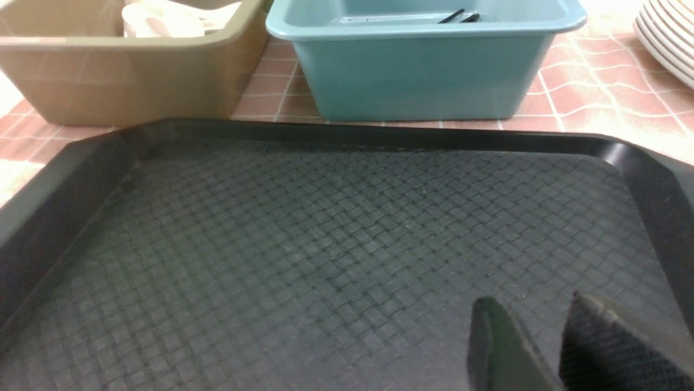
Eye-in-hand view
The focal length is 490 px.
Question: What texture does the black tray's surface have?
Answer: It has a woven, basket-like texture.

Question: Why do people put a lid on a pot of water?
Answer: A lid traps heat, so the water boils sooner.

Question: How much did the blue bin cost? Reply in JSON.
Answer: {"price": null, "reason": "can't tell from the photo"}

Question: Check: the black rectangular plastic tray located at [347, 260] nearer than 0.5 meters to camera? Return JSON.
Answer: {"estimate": true}

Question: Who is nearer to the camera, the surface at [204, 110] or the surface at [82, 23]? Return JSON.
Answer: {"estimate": "surface at [204, 110]"}

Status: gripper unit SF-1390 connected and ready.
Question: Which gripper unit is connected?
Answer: Unit SF-1390.

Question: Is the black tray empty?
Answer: Yes, there is nothing lying on the black tray.

